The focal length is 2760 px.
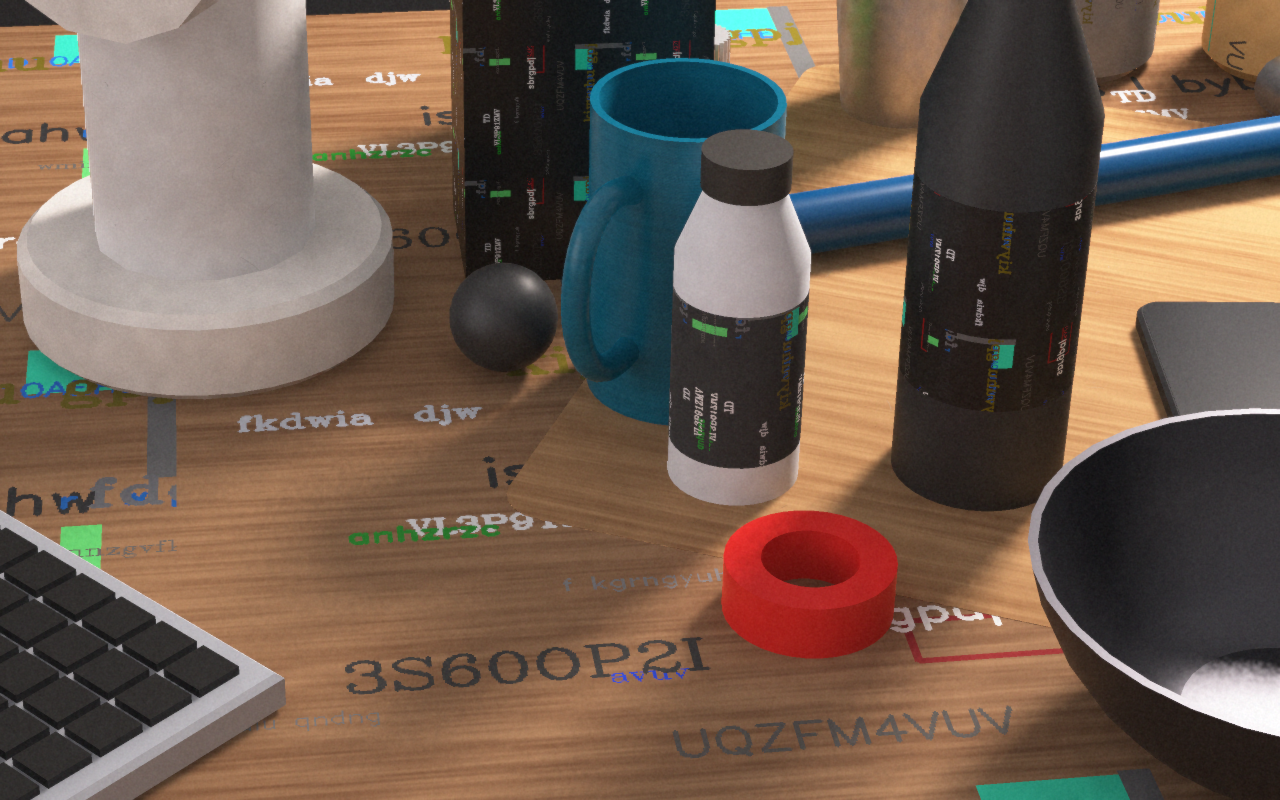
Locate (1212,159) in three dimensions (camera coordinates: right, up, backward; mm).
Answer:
(236, 99, -1140)

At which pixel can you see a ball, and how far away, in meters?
[503,317], 0.992 meters

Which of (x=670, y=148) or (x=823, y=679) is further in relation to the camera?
(x=670, y=148)

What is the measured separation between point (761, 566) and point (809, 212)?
0.788ft

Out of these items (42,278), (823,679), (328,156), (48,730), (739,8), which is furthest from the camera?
(739,8)

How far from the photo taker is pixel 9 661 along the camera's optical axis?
0.833 metres

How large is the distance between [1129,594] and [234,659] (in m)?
0.280

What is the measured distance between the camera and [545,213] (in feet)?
3.482

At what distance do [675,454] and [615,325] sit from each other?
0.057 metres

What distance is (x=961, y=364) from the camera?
91.7 centimetres

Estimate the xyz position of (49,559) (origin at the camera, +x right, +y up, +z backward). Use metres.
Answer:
(-0.188, -0.051, -0.879)

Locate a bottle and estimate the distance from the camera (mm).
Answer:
(739, 326), 907 mm

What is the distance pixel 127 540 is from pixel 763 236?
23.4 centimetres

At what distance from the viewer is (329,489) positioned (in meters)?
0.948

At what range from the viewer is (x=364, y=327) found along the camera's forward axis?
101.9 cm

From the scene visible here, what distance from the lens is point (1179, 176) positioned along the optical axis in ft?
3.728

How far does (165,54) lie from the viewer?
954 millimetres

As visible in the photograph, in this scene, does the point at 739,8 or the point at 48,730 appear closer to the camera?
the point at 48,730

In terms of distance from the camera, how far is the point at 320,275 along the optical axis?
1.005 m
